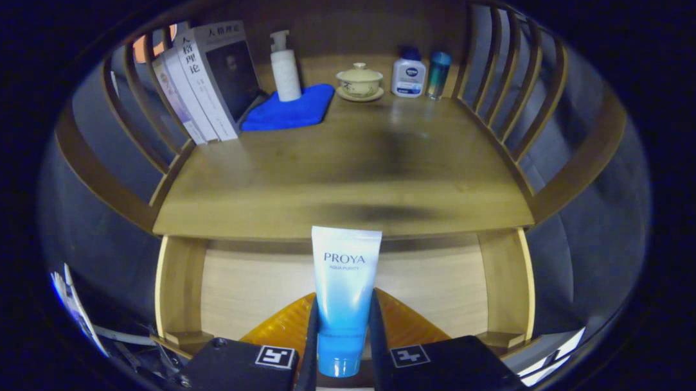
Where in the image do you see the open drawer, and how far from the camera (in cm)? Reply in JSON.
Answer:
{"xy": [239, 286], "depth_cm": 25.8}

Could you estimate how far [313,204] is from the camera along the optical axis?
208mm

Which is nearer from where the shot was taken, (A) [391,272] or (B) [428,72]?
(A) [391,272]

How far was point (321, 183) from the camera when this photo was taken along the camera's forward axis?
225 millimetres

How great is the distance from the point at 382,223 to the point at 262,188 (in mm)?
140

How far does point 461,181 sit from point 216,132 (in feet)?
1.223

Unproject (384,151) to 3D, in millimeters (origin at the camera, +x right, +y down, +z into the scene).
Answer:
(46, -65, 254)

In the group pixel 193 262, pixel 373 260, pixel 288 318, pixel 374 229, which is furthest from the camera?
pixel 193 262

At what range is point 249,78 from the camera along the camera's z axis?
29.6 centimetres

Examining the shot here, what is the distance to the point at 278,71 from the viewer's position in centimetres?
28.6

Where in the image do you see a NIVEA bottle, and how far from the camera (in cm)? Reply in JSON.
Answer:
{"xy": [409, 74], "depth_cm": 29.6}

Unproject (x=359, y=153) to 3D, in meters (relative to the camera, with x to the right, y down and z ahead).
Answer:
(0.014, -0.061, 0.252)

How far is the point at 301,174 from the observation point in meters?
0.234

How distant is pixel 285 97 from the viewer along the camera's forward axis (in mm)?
327

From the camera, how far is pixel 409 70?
0.289 metres

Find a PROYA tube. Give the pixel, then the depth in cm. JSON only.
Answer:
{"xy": [344, 293], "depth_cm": 11.2}

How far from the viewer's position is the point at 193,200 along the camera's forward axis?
0.717 feet

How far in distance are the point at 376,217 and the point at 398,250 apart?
12.6cm

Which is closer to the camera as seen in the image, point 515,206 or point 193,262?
point 515,206

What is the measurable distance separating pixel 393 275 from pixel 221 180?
282 millimetres
